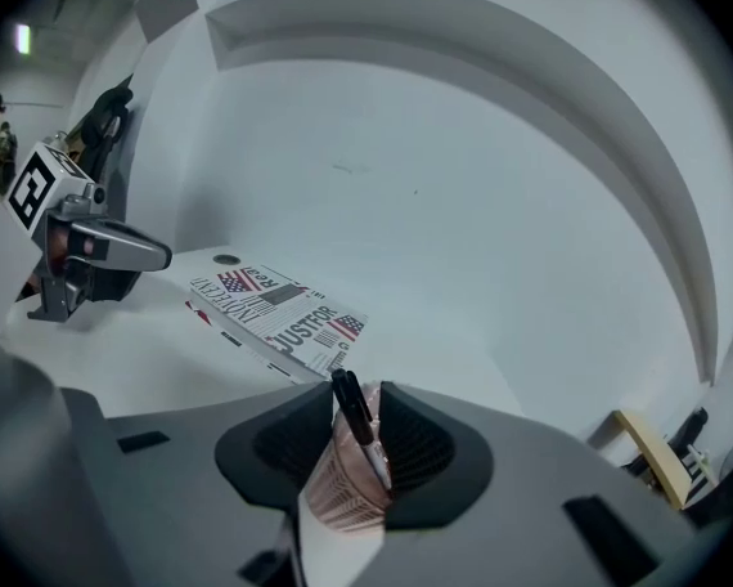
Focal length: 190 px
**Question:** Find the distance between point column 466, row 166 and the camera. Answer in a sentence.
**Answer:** Point column 466, row 166 has a depth from the camera of 35.5cm.

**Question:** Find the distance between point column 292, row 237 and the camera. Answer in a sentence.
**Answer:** Point column 292, row 237 has a depth from the camera of 46.5cm.

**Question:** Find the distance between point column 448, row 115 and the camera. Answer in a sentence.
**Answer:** Point column 448, row 115 has a depth from the camera of 32.2cm.

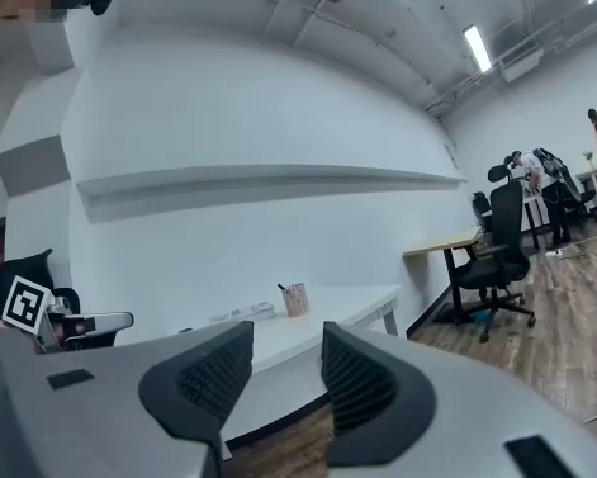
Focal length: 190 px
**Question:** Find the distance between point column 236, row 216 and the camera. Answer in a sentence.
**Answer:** Point column 236, row 216 has a depth from the camera of 103.2cm.

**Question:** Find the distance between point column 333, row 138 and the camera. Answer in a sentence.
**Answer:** Point column 333, row 138 has a depth from the camera of 136.3cm.

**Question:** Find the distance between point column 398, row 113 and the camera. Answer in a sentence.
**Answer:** Point column 398, row 113 has a depth from the camera of 230.2cm.

